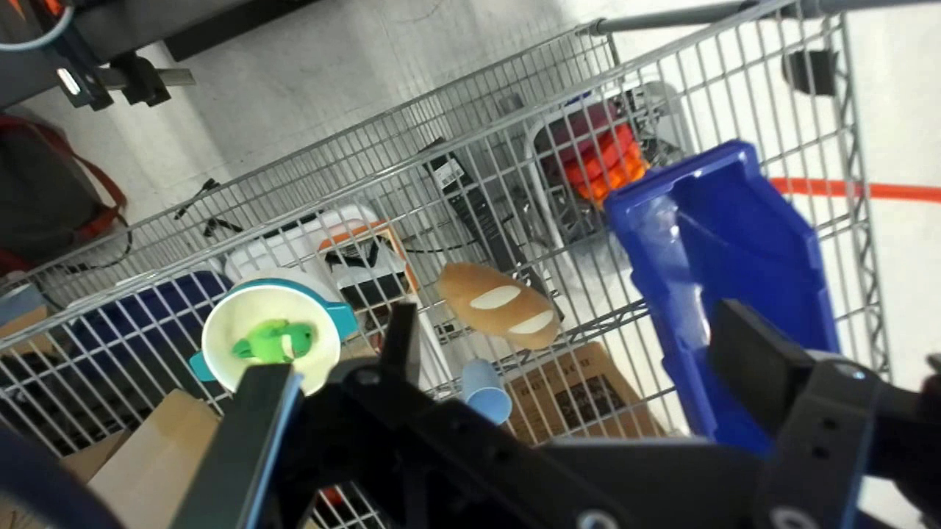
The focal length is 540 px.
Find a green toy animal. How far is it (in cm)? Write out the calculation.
Pixel: (276, 340)
Opposite edges: (235, 342), (313, 340)
Apparent size = √((313 − 235)² + (342 − 340)²) = 78 px
Physical size ≈ 7.6 cm
Depth = focal length × physical size / apparent size = 540 × 7.6 / 78 = 52.6 cm
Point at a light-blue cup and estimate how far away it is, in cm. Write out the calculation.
Pixel: (481, 378)
Opposite edges: (465, 365), (503, 422)
Apparent size = √((503 − 465)² + (422 − 365)²) = 69 px
Physical size ≈ 7.5 cm
Depth = focal length × physical size / apparent size = 540 × 7.5 / 69 = 58.7 cm
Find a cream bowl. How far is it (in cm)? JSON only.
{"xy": [253, 302], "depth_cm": 51.5}
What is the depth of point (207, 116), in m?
1.116
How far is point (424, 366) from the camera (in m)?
1.060
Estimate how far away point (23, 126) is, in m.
1.001
